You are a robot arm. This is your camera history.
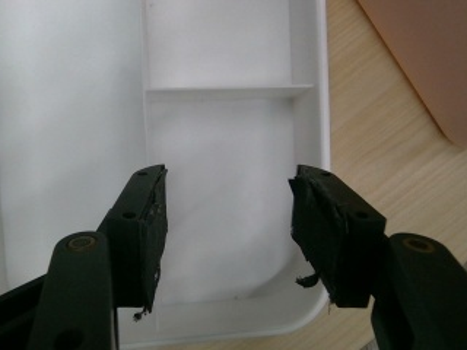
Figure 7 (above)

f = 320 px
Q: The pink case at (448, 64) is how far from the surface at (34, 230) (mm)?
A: 207
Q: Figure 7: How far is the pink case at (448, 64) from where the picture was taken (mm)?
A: 150
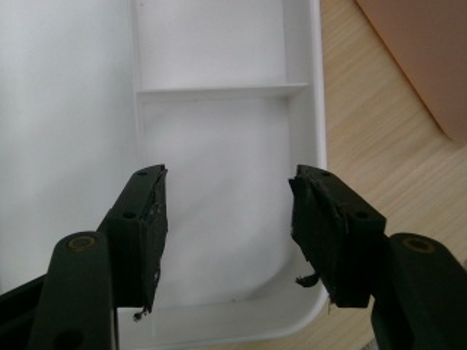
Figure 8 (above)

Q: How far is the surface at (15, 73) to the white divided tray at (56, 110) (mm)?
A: 25
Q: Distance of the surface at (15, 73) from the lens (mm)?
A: 139
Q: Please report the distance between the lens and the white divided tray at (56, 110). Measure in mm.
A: 143
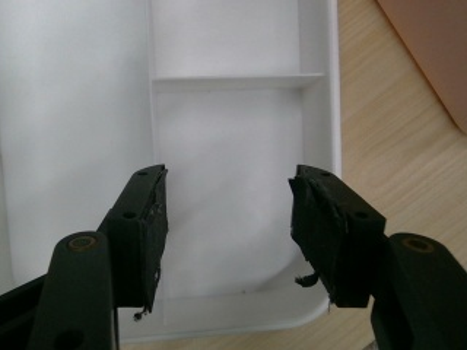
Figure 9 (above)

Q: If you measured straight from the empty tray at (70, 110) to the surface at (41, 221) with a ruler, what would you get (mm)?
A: 55
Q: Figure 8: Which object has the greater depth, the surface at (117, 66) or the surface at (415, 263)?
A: surface at (117, 66)
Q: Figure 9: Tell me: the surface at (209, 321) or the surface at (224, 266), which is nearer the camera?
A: surface at (209, 321)
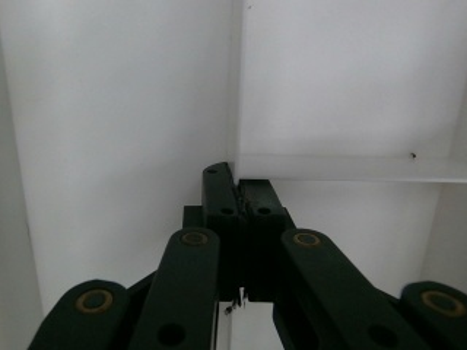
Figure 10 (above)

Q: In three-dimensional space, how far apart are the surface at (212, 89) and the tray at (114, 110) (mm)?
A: 43
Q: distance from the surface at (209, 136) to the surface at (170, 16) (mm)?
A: 53
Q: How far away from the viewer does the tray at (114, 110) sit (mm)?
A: 132
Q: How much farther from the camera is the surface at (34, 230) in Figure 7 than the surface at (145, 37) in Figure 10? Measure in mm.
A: 26
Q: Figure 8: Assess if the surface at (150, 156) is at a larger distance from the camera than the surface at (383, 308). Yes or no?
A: Yes
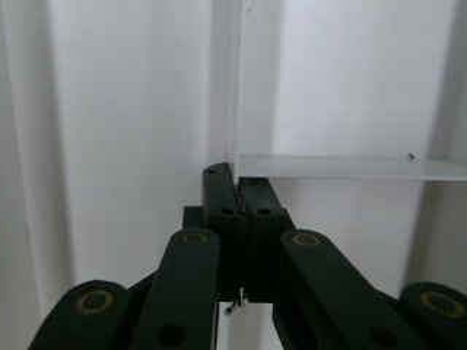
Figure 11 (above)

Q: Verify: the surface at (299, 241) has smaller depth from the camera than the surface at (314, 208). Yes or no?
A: Yes
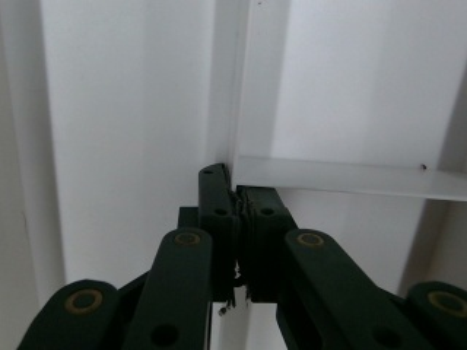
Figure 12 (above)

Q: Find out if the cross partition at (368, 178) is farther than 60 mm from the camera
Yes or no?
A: Yes
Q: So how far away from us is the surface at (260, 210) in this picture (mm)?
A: 87
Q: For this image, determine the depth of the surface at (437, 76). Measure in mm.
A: 151
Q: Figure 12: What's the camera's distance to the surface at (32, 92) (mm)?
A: 148
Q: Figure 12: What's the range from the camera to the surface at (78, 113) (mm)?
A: 152
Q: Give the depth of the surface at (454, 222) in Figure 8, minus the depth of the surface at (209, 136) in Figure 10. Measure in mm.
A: 44
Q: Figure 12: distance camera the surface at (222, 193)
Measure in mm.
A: 96
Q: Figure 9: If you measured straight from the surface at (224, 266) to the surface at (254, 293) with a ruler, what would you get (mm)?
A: 21
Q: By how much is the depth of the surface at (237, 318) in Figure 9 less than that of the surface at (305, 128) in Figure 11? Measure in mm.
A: 29
